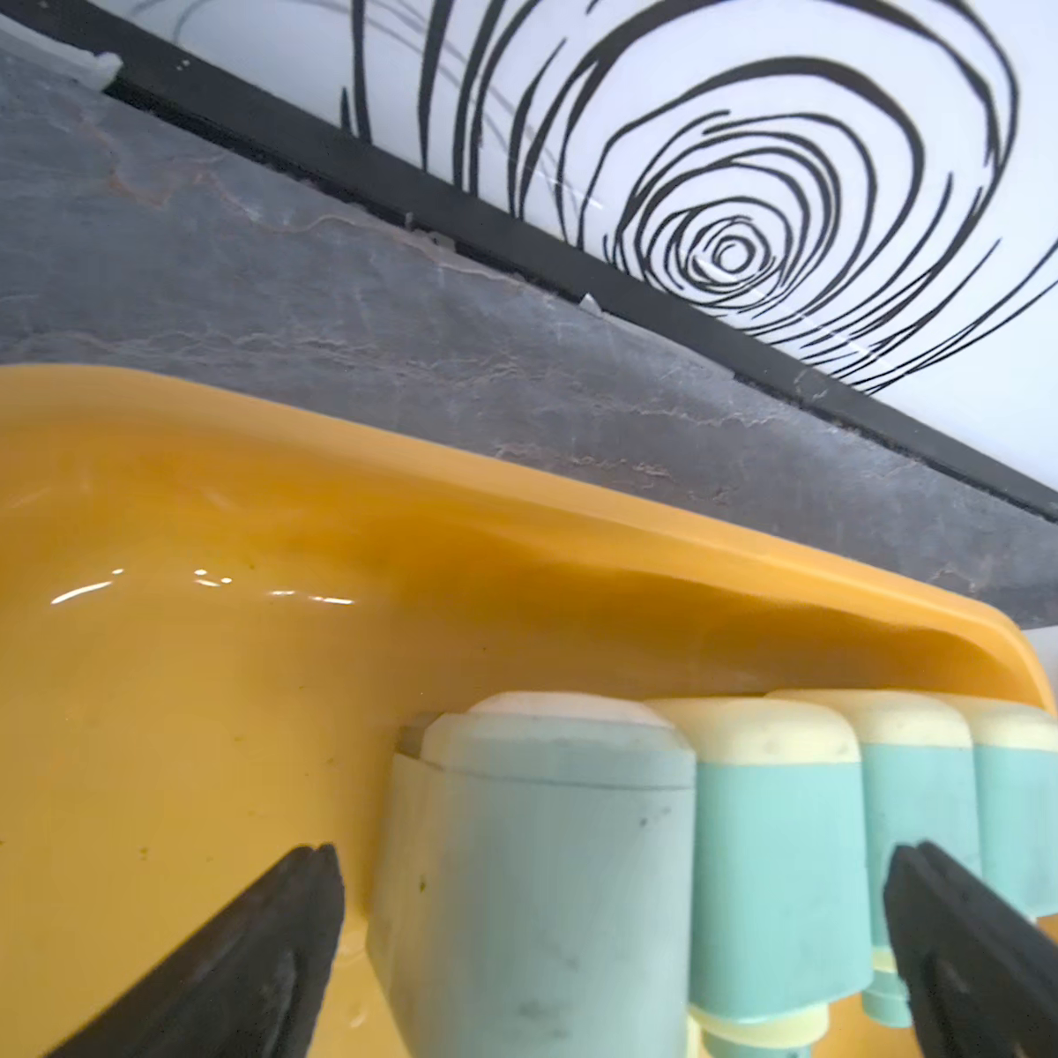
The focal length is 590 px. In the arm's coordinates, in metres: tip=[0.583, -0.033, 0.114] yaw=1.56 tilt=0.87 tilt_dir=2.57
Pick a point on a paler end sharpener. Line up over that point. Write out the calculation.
Paler end sharpener: at (547, 870)
Where the gripper would land: (578, 854)
Offset right in the picture ≈ -0.004 m
Offset up in the picture ≈ -0.002 m
Picture right, in the arm's axes = (cos(yaw), sin(yaw)) = (cos(1.56), sin(1.56)) = (0.011, 1.000)
Picture up, in the arm's axes = (-sin(yaw), cos(yaw)) = (-1.000, 0.011)
Move = offset right × picture right + offset up × picture up = -0.004 × (0.011, 1.000) + (-0.002) × (-1.000, 0.011) = (0.002, -0.004) m
New position = tip + move = (0.583, -0.033) + (0.002, -0.004) = (0.585, -0.037) m
Length of the move = √(0.002² + (-0.004)²) = 0.004 m
Lined up to begin with (within 0.02 m)? 0.004 < 0.02, so yes
